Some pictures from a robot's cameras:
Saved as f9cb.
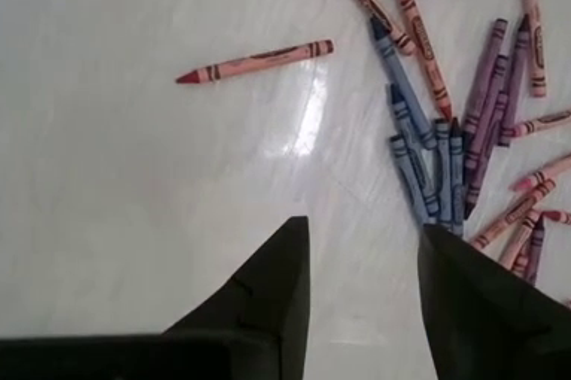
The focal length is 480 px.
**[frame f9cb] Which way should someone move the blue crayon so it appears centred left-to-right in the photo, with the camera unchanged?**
left

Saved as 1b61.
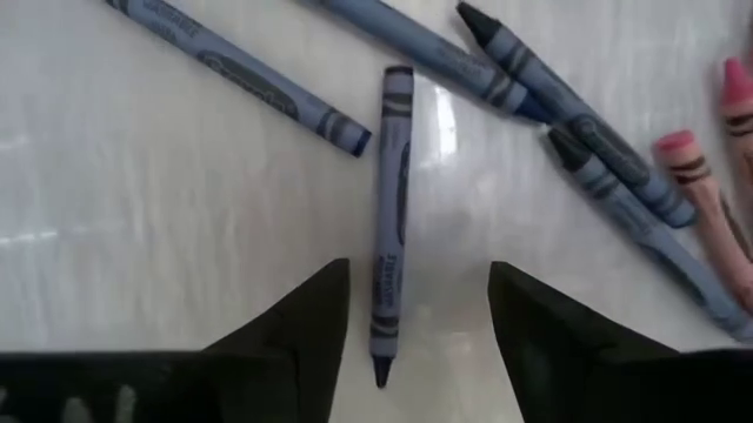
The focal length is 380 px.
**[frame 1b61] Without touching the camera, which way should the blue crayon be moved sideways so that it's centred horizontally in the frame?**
right

